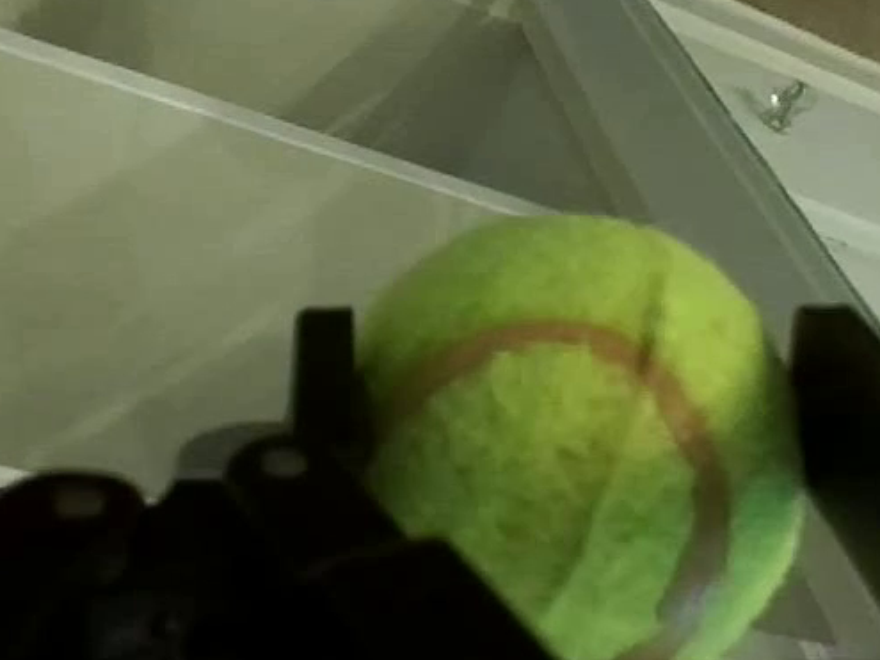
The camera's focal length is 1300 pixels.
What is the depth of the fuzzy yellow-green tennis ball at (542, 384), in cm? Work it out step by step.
True size: about 5.7 cm
Opposite edges: (408, 273), (780, 581)
Size in pixels = sqrt((780 - 408)^2 + (581 - 273)^2) = 483 px
Distance = focal length * true size / size in pixels = 1300 * 5.7 / 483 = 15.3 cm
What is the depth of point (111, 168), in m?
0.653
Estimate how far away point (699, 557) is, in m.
0.148
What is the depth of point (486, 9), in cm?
93.6
